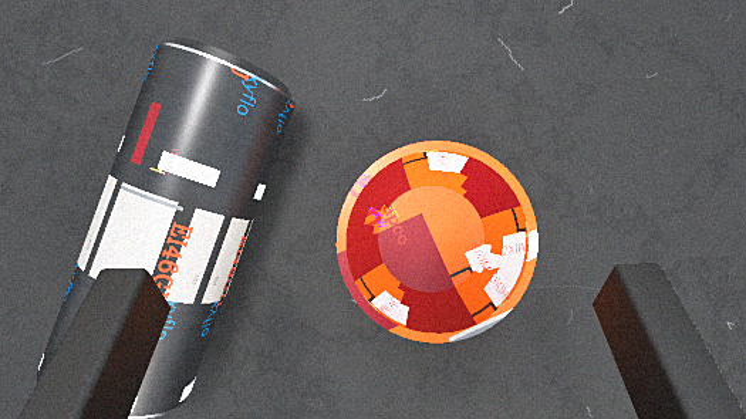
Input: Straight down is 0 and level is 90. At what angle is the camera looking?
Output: 1°
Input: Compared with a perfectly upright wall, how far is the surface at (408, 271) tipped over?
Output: 90°
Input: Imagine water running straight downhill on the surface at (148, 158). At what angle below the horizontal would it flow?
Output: 12°
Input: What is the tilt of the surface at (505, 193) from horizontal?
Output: 61°
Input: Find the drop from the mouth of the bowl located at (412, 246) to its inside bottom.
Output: 20 millimetres
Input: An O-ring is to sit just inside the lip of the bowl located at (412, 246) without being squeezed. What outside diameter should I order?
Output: 74 millimetres
